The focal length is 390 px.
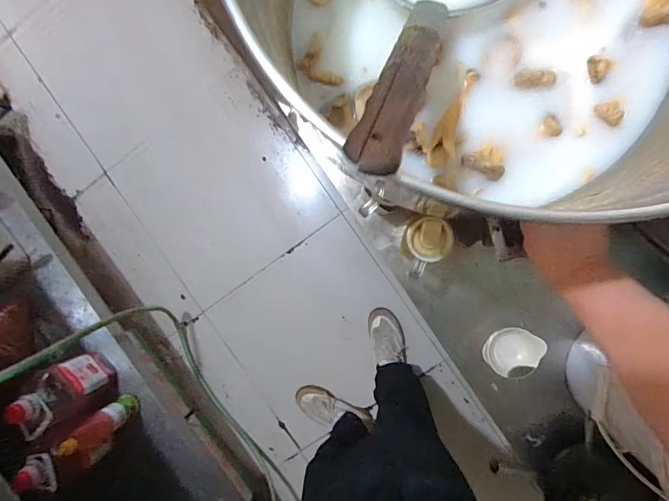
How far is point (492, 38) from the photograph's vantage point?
50.6cm

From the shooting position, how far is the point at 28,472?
818 millimetres

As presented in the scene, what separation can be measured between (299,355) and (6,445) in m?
0.818

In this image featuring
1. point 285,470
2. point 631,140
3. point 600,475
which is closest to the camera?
point 631,140

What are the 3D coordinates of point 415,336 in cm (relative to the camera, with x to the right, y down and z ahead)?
(27.3, 29.5, 130.6)

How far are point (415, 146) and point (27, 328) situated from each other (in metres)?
1.174

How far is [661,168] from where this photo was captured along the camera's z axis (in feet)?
1.228

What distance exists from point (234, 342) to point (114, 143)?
80.8cm

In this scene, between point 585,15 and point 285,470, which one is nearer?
point 585,15

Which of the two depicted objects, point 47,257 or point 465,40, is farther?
point 47,257

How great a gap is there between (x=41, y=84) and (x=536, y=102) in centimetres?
161.1

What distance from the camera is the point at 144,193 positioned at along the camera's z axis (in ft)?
4.470

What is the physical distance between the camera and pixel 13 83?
137.0 centimetres

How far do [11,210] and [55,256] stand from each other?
6.84 inches

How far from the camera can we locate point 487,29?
505mm

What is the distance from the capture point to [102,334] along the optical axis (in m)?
1.038

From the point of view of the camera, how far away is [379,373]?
116.8 centimetres

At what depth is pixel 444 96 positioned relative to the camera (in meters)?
0.509

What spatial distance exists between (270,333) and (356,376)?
339 mm

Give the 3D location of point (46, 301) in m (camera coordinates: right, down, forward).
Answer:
(-0.834, 0.151, 1.090)

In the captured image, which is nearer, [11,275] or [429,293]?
[429,293]

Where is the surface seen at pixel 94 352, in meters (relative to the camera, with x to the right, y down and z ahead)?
(-0.654, 0.280, 1.022)

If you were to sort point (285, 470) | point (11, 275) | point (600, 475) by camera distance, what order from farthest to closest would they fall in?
point (285, 470), point (11, 275), point (600, 475)
